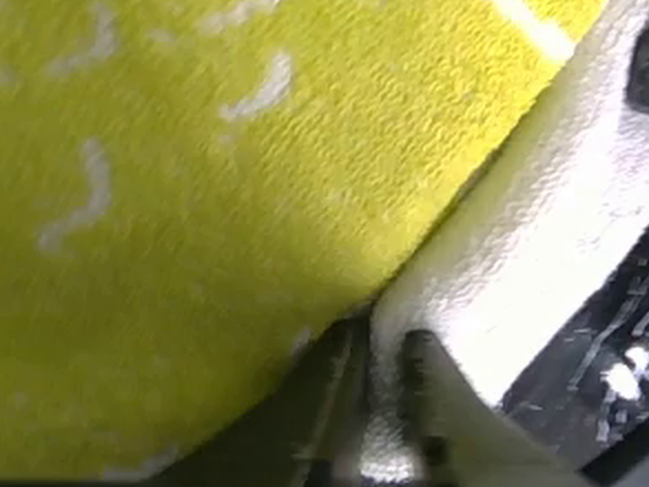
How far into the scene is the spot at pixel (x=424, y=122), counting from the camera (inches)?
4.5
Which one is closer up, the spot at pixel (x=340, y=282) or the spot at pixel (x=289, y=472)?
spot at pixel (x=289, y=472)
From where this photo was taken, how far away is the spot at pixel (x=466, y=350) (inches)?
5.6
What's the spatial distance between the spot at pixel (x=466, y=350) and the spot at pixel (x=357, y=49) (inches)?
2.4
